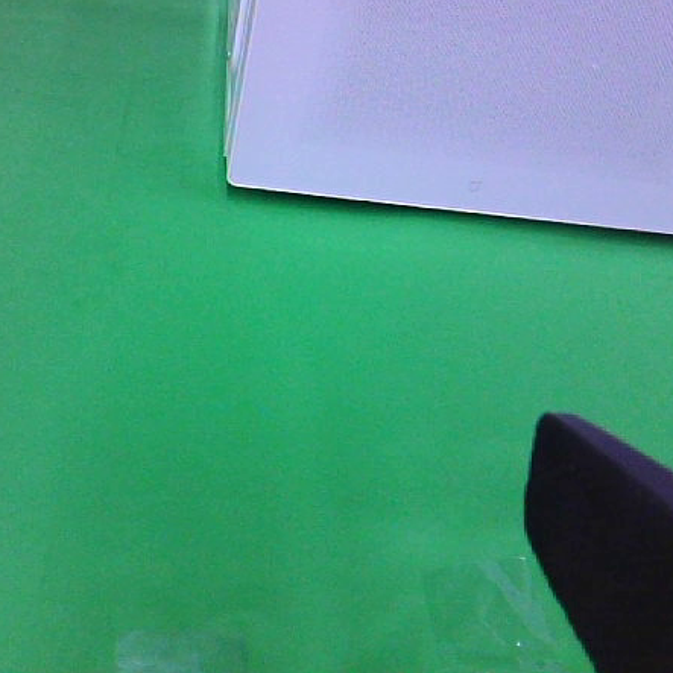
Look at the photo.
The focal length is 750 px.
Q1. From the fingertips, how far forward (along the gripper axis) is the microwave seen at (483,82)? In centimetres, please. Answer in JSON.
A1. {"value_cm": 22.6}

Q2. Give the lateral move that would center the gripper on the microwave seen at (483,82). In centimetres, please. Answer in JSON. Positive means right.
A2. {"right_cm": 10.8}

